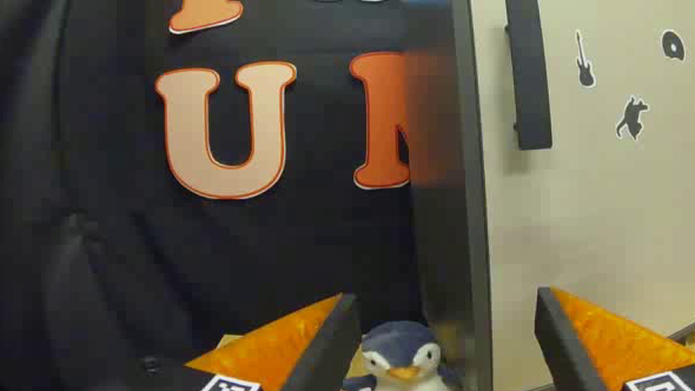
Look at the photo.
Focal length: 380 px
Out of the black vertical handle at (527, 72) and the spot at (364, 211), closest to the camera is the black vertical handle at (527, 72).
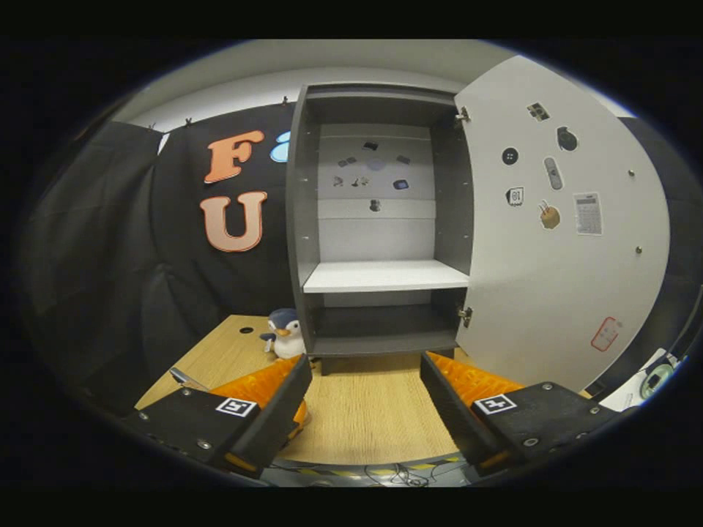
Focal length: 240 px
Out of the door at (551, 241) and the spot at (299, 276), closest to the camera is the door at (551, 241).
